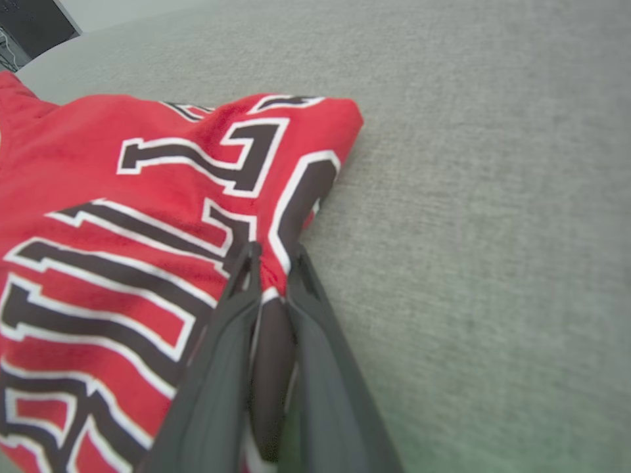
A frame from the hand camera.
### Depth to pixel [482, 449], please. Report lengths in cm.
Approx. 7.0cm.

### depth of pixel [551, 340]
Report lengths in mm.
Approx. 78mm.

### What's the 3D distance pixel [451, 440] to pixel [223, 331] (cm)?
Approx. 5.4cm.

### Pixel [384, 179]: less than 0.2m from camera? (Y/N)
Y.

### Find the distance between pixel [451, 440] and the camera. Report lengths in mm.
Approx. 72mm.

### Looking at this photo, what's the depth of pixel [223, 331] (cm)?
Approx. 6.6cm.

